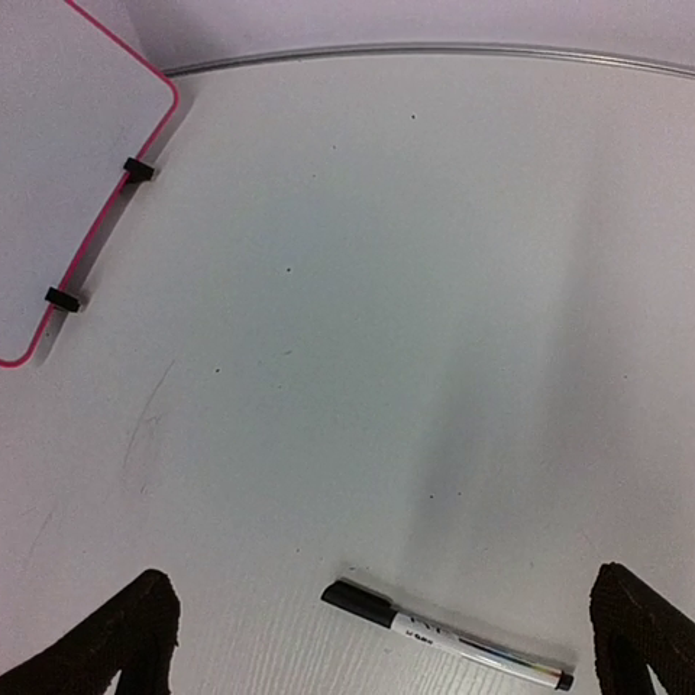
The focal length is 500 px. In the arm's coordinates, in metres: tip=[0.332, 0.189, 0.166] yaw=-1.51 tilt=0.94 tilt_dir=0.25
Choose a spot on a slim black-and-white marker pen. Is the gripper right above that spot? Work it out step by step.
Slim black-and-white marker pen: pixel (439, 634)
Spot straight below the gripper: (468, 581)
Offset right in the image ≈ -0.017 m
Offset up in the image ≈ -0.028 m
Image right, in the arm's axes = (cos(yaw), sin(yaw)) = (cos(-1.51), sin(-1.51)) = (0.061, -0.998)
Image up, in the arm's axes = (-sin(yaw), cos(yaw)) = (0.998, 0.061)
Move = offset right * image right + offset up * image up = -0.017 * (0.061, -0.998) + (-0.028) * (0.998, 0.061) = (-0.029, 0.015) m
Target = tip + move = (0.332, 0.189) + (-0.029, 0.015) = (0.303, 0.204) m
Distance to move = sqrt((-0.029)^2 + 0.015^2) = 0.033 m
Lined up (within 0.02 m)? 0.033 >= 0.02, so no
